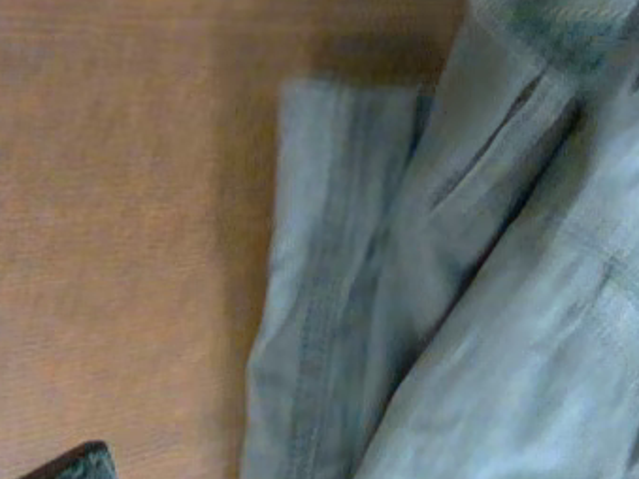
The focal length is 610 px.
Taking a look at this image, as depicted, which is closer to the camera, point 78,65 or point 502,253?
point 78,65

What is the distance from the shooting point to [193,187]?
20.0 centimetres

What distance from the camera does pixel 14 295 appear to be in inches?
7.53

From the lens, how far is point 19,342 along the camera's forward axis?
0.632ft

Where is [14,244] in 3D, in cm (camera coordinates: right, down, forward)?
(-8.6, 0.2, 19.0)

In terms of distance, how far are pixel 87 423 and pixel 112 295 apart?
4.0 cm

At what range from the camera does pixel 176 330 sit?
0.20m

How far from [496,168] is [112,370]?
0.453 feet

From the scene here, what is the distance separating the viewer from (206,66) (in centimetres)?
19.7

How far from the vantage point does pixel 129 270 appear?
7.78 inches

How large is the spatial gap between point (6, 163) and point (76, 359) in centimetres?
6.0

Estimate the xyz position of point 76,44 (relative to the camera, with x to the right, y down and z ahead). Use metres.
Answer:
(-0.068, -0.056, 0.189)

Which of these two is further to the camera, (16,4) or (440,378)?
(440,378)

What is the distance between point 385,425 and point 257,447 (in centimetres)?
4.3

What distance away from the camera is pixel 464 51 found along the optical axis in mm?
203

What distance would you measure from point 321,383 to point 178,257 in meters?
0.06

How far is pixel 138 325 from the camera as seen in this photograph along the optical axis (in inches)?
7.85

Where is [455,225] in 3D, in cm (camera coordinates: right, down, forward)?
(4.7, -0.5, 20.6)

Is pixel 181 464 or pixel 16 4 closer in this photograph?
pixel 16 4

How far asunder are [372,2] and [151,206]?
98 millimetres

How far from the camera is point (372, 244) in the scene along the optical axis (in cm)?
20.9
